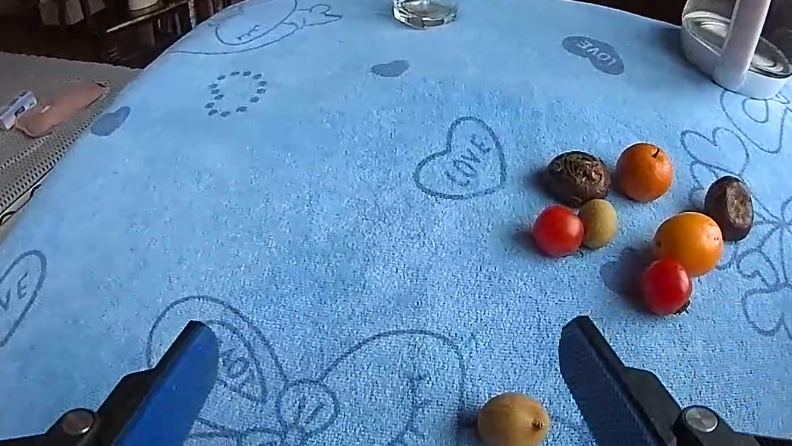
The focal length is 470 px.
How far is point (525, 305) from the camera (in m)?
0.223
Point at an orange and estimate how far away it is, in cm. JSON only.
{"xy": [689, 236], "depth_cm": 21.5}
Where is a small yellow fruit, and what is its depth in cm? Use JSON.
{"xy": [597, 216], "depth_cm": 24.1}
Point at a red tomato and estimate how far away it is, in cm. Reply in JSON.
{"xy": [559, 229], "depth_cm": 23.5}
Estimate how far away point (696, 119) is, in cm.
34.2
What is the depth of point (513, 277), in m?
0.236
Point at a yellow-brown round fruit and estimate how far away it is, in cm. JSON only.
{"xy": [513, 422], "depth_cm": 15.9}
